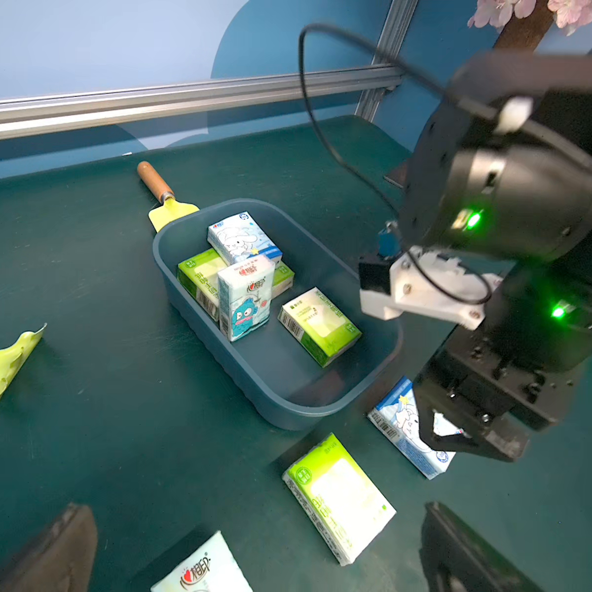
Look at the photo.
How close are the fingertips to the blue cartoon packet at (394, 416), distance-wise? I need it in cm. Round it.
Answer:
24cm
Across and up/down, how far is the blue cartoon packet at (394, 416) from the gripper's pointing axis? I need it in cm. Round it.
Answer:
right by 12cm and down by 12cm
